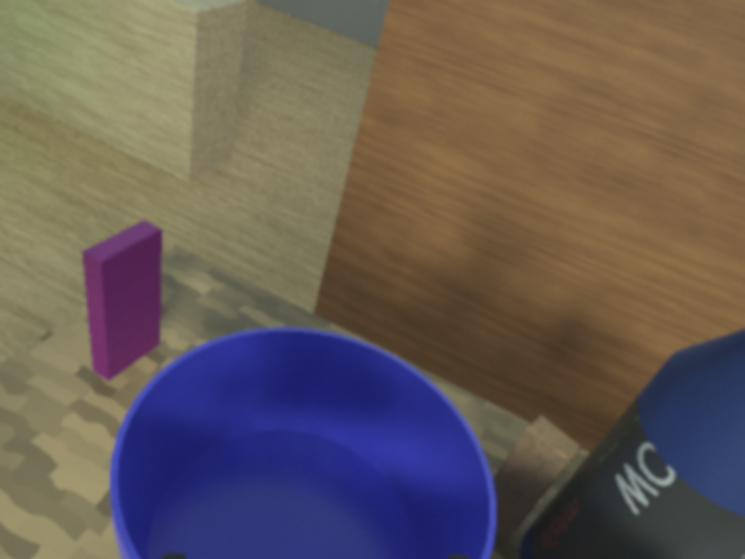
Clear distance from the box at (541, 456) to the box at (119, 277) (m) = 0.203
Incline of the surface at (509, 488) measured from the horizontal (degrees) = 90
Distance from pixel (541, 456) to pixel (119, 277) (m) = 0.219
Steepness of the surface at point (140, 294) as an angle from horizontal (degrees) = 90
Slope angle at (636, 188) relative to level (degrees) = 90
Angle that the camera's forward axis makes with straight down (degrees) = 54
